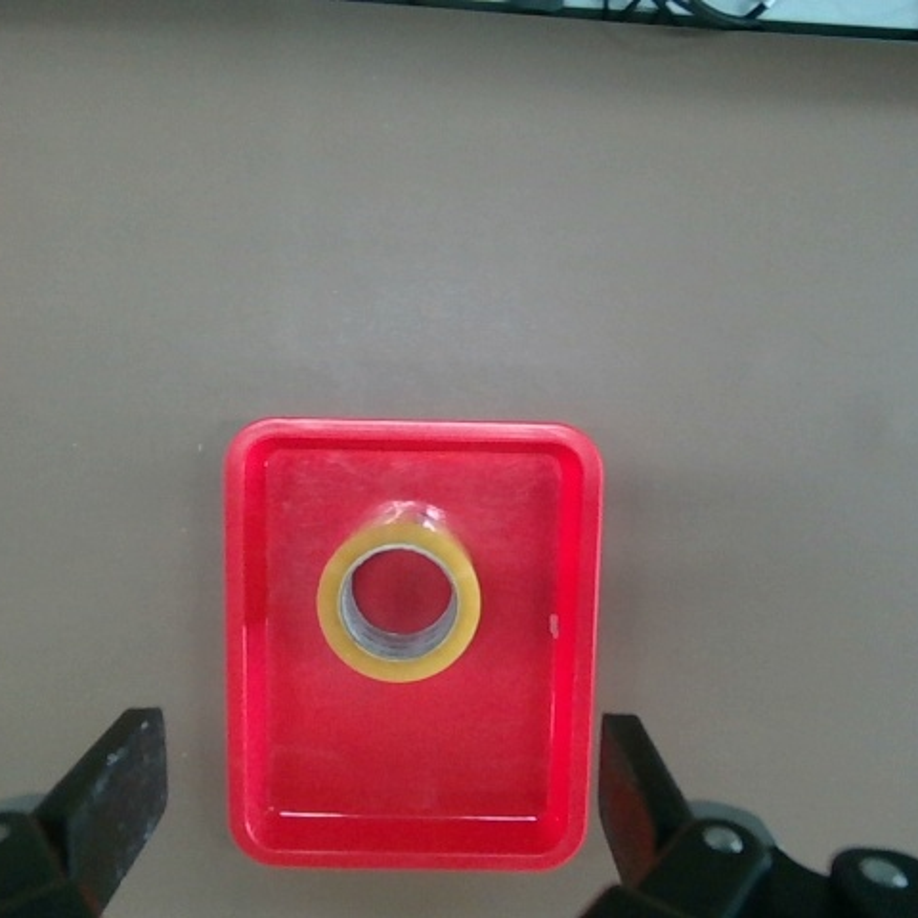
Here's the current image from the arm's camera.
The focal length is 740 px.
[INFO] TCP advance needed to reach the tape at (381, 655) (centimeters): 34.3
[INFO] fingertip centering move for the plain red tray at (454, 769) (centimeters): right 2.6; down 22.5
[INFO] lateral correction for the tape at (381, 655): left
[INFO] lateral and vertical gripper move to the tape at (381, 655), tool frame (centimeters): left 2.6; down 11.5
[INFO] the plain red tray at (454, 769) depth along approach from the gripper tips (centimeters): 38.5
